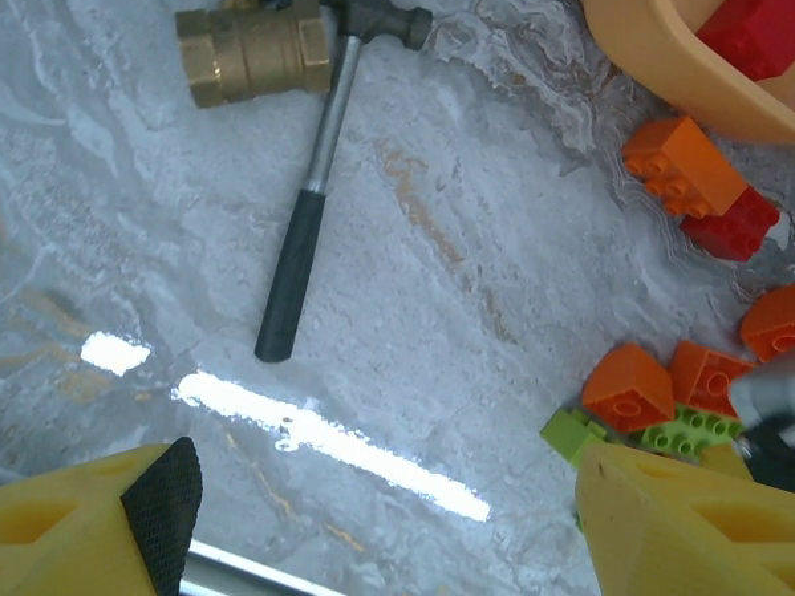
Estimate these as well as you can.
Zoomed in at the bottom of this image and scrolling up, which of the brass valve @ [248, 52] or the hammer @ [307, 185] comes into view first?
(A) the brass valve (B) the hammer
B
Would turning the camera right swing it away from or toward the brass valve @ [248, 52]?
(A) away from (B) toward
A
